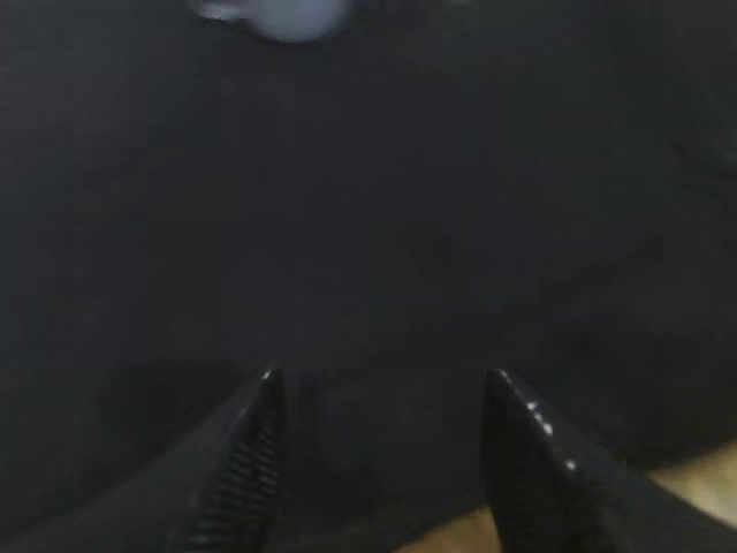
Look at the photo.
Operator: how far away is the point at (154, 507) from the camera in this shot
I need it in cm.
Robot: Its depth is about 7.4 cm.
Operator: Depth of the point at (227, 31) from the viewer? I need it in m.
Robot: It's 0.476 m away.
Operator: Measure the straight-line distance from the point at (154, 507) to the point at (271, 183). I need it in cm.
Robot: It comes to 33.8 cm.
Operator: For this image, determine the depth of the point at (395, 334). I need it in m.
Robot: It's about 0.339 m away.
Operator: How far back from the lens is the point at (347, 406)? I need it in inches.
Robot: The camera is 12.6 in from the point at (347, 406).
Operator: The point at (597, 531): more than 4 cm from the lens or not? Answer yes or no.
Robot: Yes.
